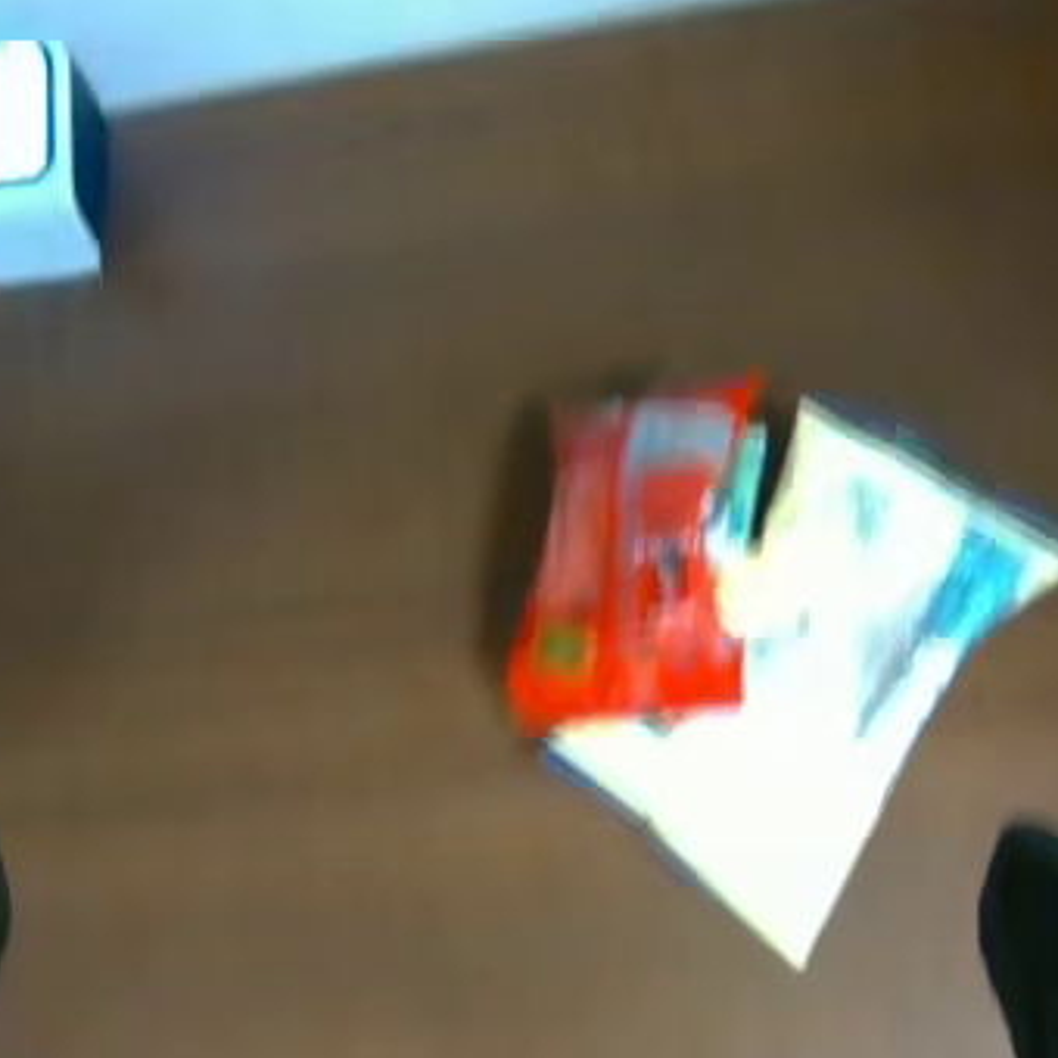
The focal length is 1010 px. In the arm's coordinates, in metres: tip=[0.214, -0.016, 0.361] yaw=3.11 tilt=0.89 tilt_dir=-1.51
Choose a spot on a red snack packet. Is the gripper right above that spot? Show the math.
Red snack packet: at (627, 651)
Where the gripper would land: (590, 968)
Error right in the picture ~ 0.020 m
Error up in the picture ~ 0.116 m
Picture right, in the arm's axes = (cos(yaw), sin(yaw)) = (cos(3.11), sin(3.11)) = (-1.000, 0.032)
Picture up, in the arm's axes = (-sin(yaw), cos(yaw)) = (-0.032, -1.000)
Move = error right * picture right + error up * picture up = 0.020 * (-1.000, 0.032) + 0.116 * (-0.032, -1.000) = (-0.024, -0.115) m
Goal = tip + move = (0.214, -0.016) + (-0.024, -0.115) = (0.190, -0.131) m
Distance to move = sqrt((-0.024)**2 + (-0.115)**2) = 0.117 m
Lined up (within 0.02 m)? 0.117 >= 0.02, so no
